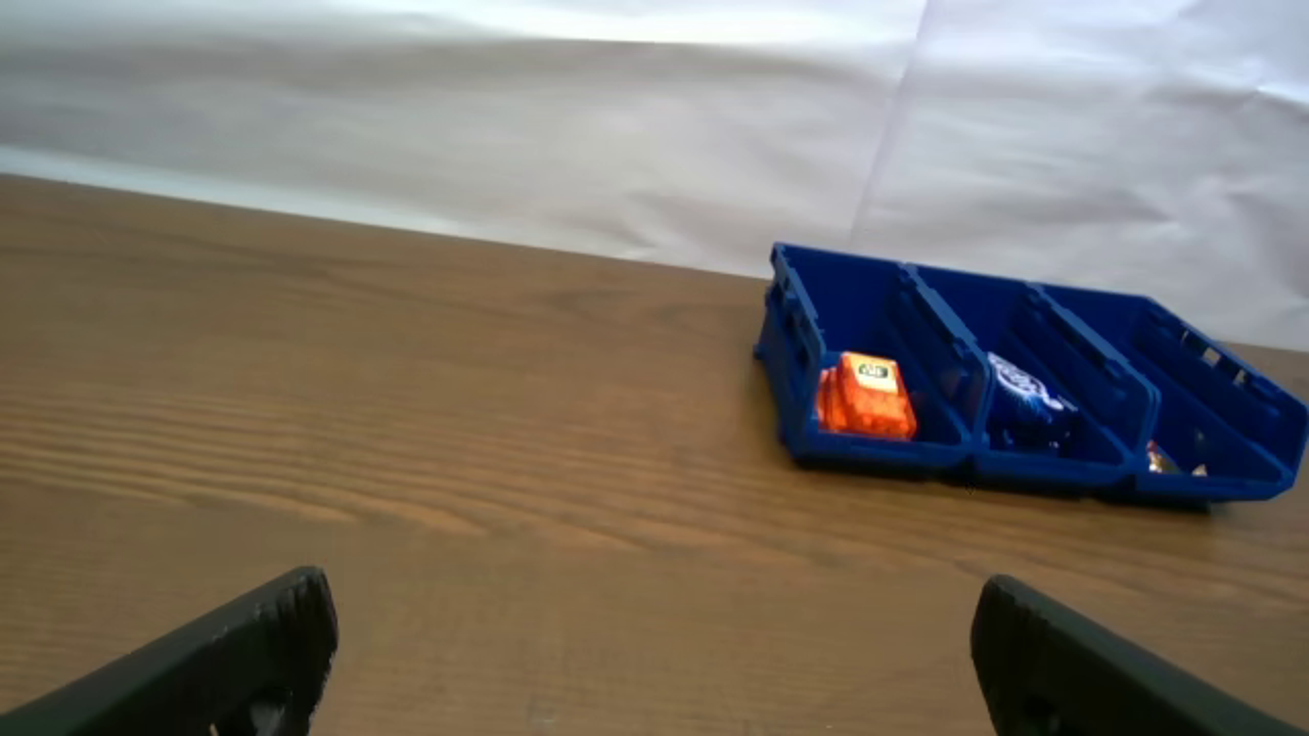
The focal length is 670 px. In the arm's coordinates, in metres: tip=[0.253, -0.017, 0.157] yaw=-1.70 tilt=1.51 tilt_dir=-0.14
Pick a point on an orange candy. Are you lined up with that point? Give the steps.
Orange candy: pixel (866, 407)
Going straight down, the gripper lands: below the image
Offset right in the image ≈ 0.134 m
Offset up in the image ≈ 0.262 m
Image right, in the arm's axes = (cos(yaw), sin(yaw)) = (cos(-1.70), sin(-1.70)) = (-0.129, -0.992)
Image up, in the arm's axes = (-sin(yaw), cos(yaw)) = (0.992, -0.129)
Move = offset right · image right + offset up · image up = 0.134 · (-0.129, -0.992) + 0.262 · (0.992, -0.129) = (0.243, -0.167) m
Target = tip + move = (0.253, -0.017) + (0.243, -0.167) = (0.496, -0.184) m
Distance to move = √(0.243² + (-0.167)²) = 0.295 m
Lined up (within 0.02 m)? 0.295 ≥ 0.02, so no
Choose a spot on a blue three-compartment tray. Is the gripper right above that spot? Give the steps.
Blue three-compartment tray: pixel (870, 309)
Going straight down, the gripper lands: below the image
Offset right in the image ≈ 0.166 m
Offset up in the image ≈ 0.393 m
Image right, in the arm's axes = (cos(yaw), sin(yaw)) = (cos(-1.70), sin(-1.70)) = (-0.129, -0.992)
Image up, in the arm's axes = (-sin(yaw), cos(yaw)) = (0.992, -0.129)
Move = offset right · image right + offset up · image up = 0.166 · (-0.129, -0.992) + 0.393 · (0.992, -0.129) = (0.368, -0.215) m
Target = tip + move = (0.253, -0.017) + (0.368, -0.215) = (0.621, -0.232) m
Distance to move = √(0.368² + (-0.215)²) = 0.426 m
Lined up (within 0.02 m)? 0.426 ≥ 0.02, so no
